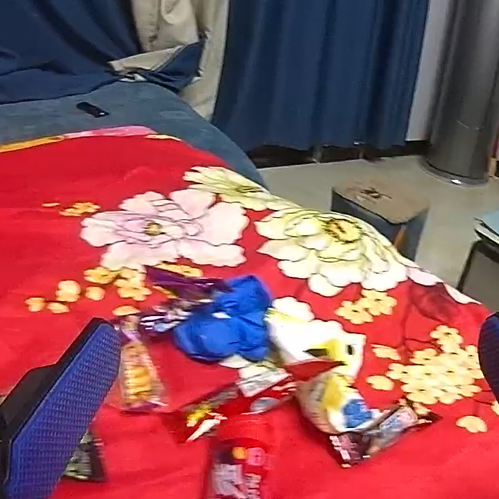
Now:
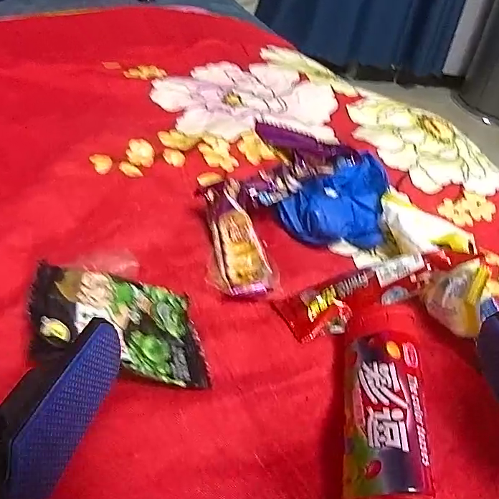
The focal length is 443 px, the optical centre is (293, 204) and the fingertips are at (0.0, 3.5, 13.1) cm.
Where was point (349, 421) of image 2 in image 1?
out of view
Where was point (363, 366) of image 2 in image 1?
[216, 466]
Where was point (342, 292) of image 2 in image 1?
[215, 404]
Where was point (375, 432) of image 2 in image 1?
out of view
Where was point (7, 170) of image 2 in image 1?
out of view
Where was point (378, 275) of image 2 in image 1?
[243, 389]
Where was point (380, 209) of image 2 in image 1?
[265, 325]
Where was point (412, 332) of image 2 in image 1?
[262, 437]
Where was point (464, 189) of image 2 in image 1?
[362, 288]
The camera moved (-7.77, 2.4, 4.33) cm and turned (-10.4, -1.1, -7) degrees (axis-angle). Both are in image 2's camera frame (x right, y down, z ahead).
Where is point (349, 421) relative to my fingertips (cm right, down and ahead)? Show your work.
Match in image 1: out of view, so can't triangulate
Depth by eye: about 15.7 cm
Right of the camera: about 2.2 cm
Down from the camera: about 8.5 cm
From the fingertips = (right, down, depth) - fingertips = (2.2, 8.5, 15.7) - (0.0, 3.5, 13.1) = (2.2, 5.0, 2.6) cm
Between the fingers? no
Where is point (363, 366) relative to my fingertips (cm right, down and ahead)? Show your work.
Match in image 1: (216, 466)
Lens distortion: too large to triangulate
Depth by eye: about 17.3 cm
Right of the camera: about 2.9 cm
Down from the camera: about 6.7 cm
From the fingertips = (right, down, depth) - fingertips = (2.9, 6.7, 17.3) - (0.0, 3.5, 13.1) = (2.9, 3.2, 4.2) cm
Between the fingers? no
